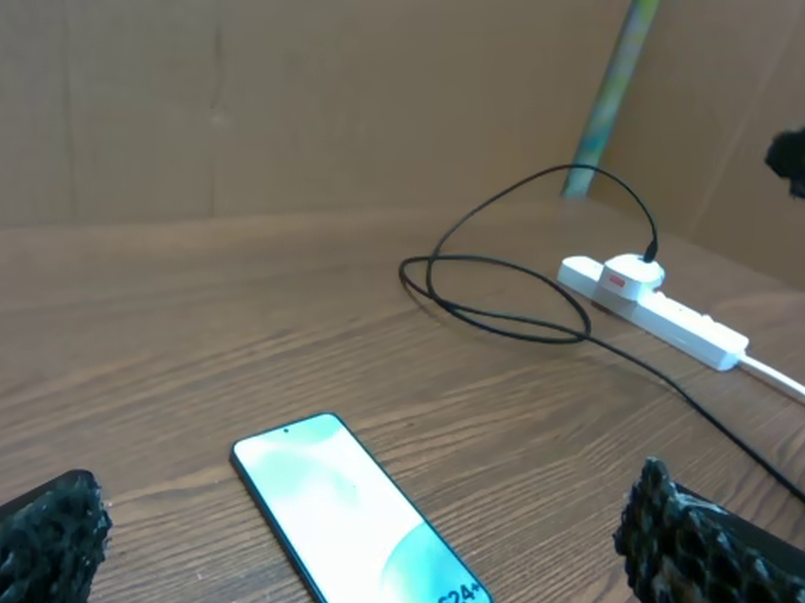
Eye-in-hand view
Input: how far to the phone at x=376, y=561 from gripper tips in each direction
Output: right: 0.1 centimetres / down: 16.6 centimetres / forward: 12.3 centimetres
